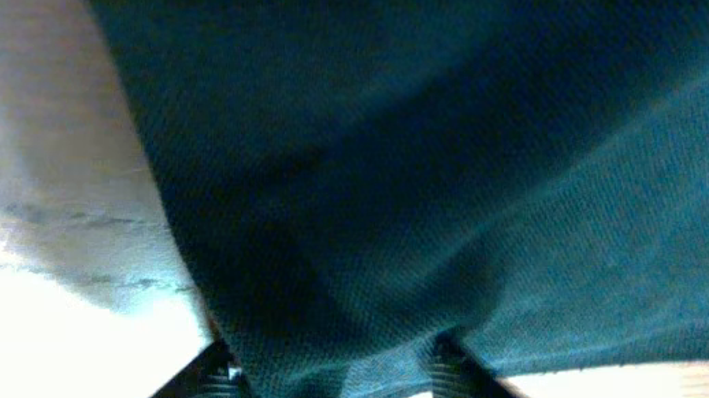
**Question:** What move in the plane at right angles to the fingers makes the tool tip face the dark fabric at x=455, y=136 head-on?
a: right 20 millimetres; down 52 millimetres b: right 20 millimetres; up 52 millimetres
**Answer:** b

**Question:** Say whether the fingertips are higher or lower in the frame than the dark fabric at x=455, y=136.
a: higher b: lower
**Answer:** b

